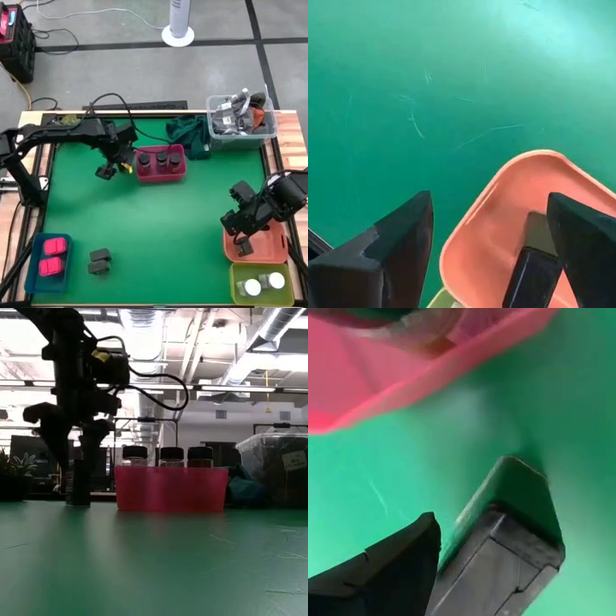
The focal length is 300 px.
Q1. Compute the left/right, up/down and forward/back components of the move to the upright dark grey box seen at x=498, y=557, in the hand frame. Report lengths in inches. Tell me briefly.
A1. 0.5 inches to the left, 0.1 inches down and 0.5 inches back in the hand's frame.

